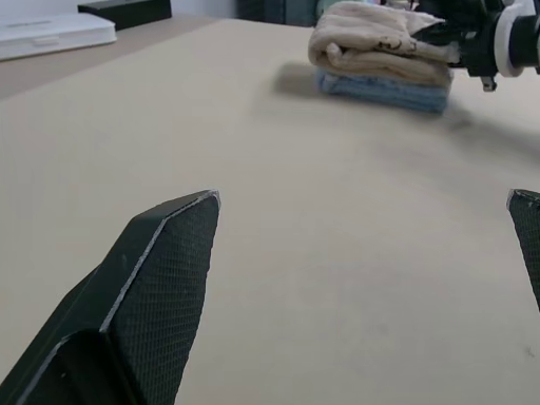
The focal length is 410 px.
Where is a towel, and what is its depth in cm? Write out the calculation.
Position in the image: (360, 39)
Opposite edges: (312, 34), (458, 51)
Apparent size = √((458 - 312)² + (51 - 34)²) = 147 px
Actual size ≈ 15.1 cm
Depth = focal length × actual size / apparent size = 410 × 15.1 / 147 = 42.1 cm
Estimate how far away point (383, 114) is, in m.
0.421
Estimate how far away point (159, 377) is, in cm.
6.7
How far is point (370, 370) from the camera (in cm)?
16.6
